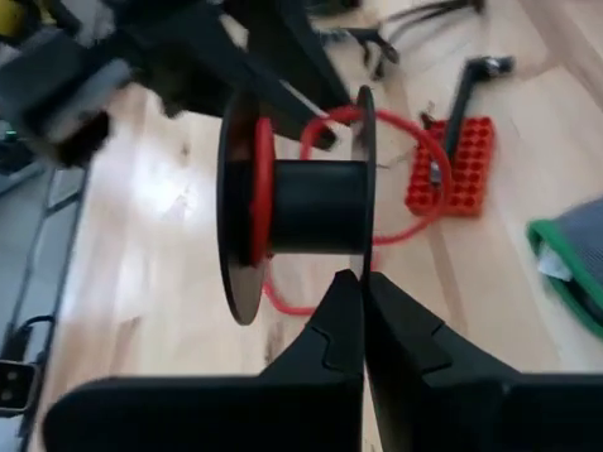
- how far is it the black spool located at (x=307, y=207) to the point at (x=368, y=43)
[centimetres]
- I get 26.1 centimetres.
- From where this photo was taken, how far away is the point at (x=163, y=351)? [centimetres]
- About 34.5 centimetres.
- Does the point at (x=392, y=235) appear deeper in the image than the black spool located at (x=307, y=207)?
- Yes
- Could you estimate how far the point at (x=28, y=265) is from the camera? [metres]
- 2.344 metres from the camera.
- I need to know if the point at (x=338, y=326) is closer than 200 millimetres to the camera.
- Yes
